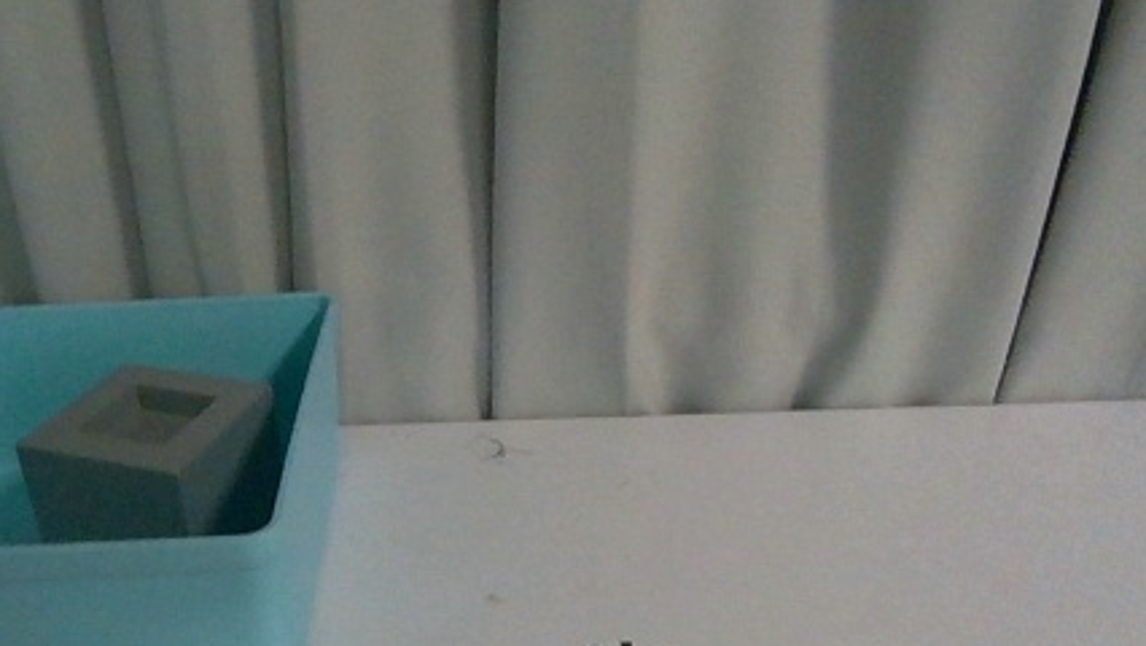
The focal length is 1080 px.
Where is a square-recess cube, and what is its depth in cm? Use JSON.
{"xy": [146, 458], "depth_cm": 48.6}
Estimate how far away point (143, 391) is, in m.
0.547
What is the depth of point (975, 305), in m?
0.638
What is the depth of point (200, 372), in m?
0.618
